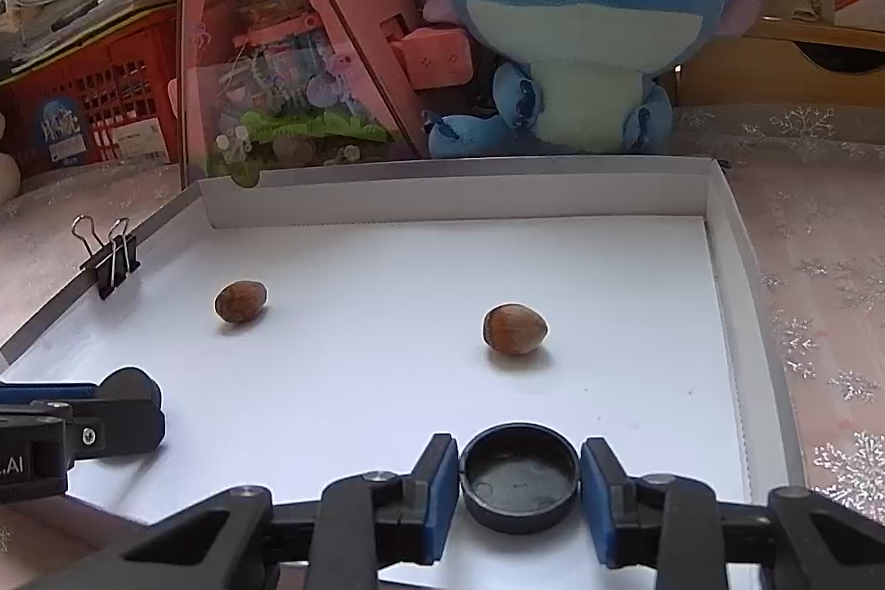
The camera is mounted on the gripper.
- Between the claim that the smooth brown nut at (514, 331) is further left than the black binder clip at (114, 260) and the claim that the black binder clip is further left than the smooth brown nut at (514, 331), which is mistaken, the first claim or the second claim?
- the first claim
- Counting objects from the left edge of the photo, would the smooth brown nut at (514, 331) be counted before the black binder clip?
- no
